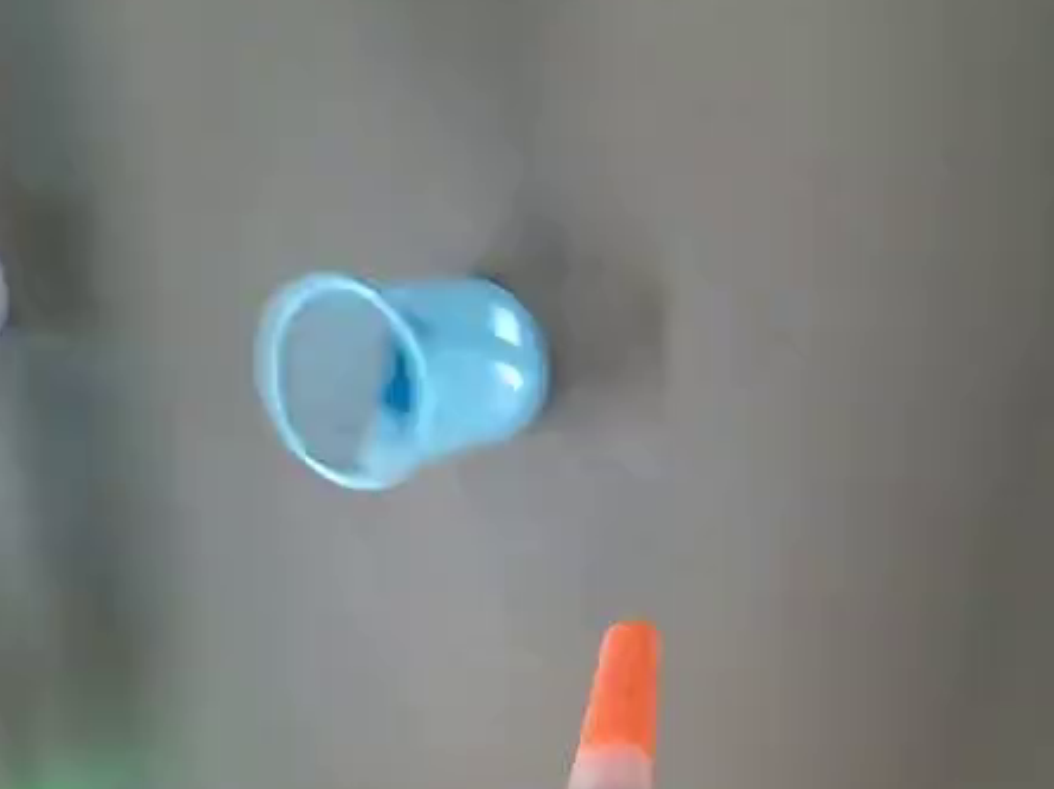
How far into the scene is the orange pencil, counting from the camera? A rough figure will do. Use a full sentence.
The camera is separated from the orange pencil by 162 mm.

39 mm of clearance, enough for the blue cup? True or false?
false

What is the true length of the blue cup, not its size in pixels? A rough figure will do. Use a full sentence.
The length of the blue cup is about 134 mm.

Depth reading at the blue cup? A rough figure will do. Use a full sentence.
The blue cup sits 414 mm from the camera.

